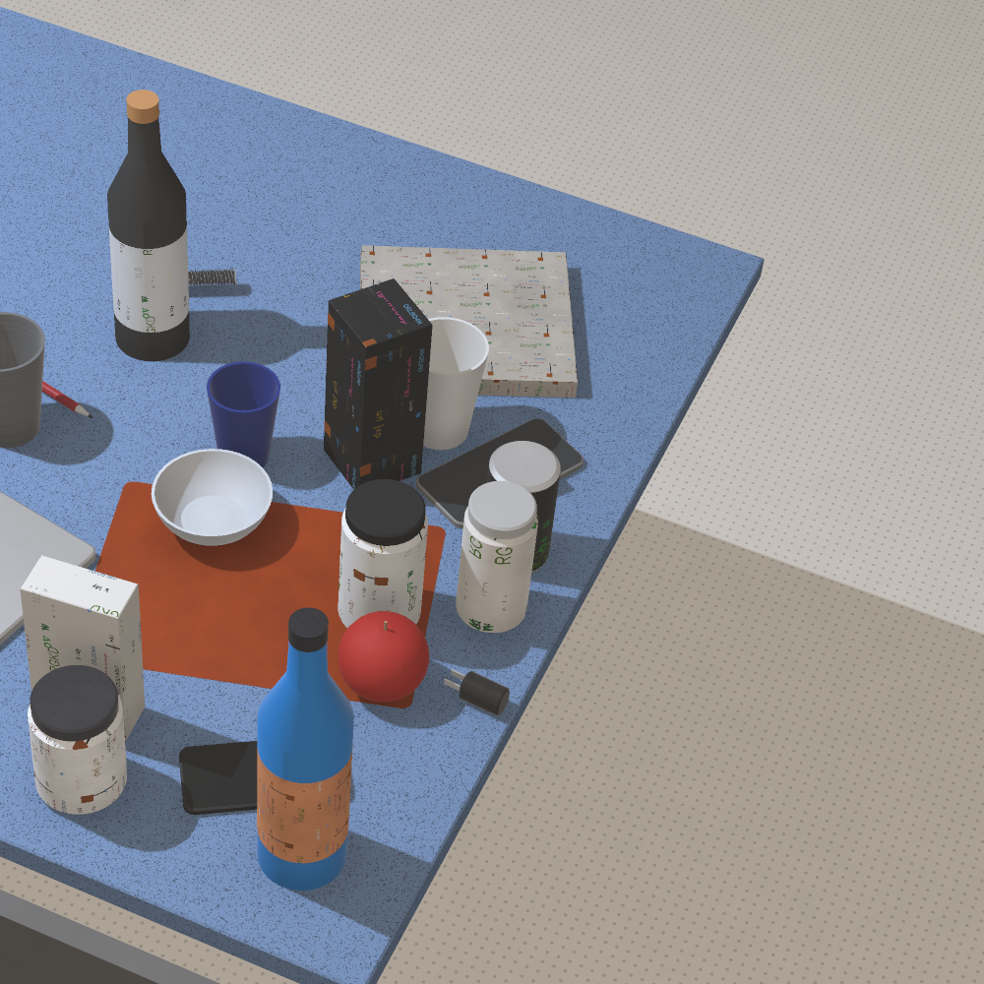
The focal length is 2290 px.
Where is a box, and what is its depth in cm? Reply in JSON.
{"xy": [85, 628], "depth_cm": 191.2}
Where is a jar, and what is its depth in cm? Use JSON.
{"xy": [382, 551], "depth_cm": 201.4}
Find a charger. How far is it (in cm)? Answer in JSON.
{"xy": [480, 692], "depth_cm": 204.4}
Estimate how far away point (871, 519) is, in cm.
353.0
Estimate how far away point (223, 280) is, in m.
2.402
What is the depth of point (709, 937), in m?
2.986
